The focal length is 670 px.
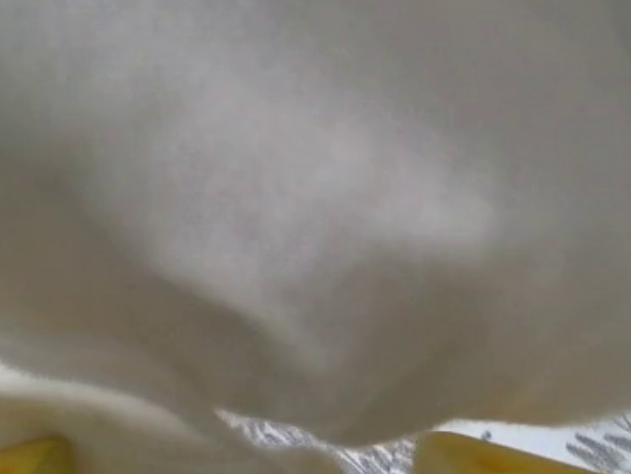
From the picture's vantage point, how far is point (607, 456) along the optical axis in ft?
0.53

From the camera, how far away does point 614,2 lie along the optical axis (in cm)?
18.6

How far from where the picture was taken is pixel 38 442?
8.5 centimetres

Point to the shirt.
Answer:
(199, 110)

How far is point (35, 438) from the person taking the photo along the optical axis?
91 millimetres
